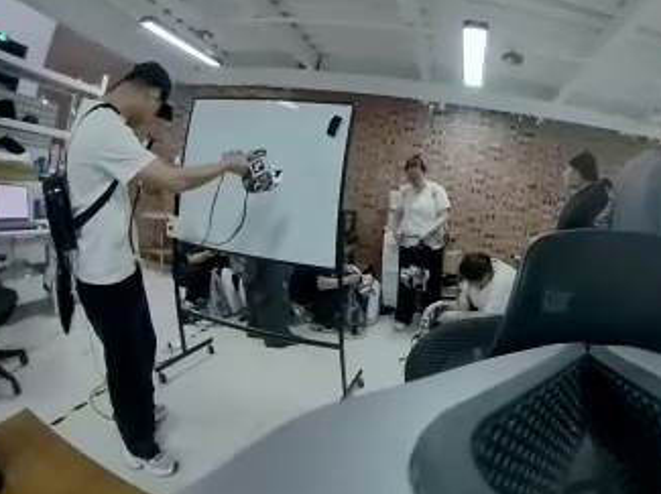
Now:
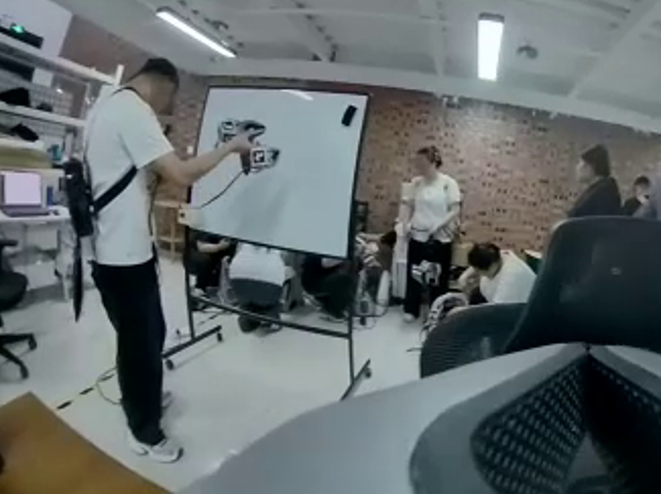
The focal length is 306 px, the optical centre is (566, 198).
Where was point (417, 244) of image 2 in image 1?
[407, 251]
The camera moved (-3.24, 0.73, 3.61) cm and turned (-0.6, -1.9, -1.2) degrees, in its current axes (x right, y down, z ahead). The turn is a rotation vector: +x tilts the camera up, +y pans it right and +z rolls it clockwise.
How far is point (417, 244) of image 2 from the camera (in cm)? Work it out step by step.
Match in image 1: (407, 251)
Lens distortion: too large to triangulate
Depth: about 293.9 cm
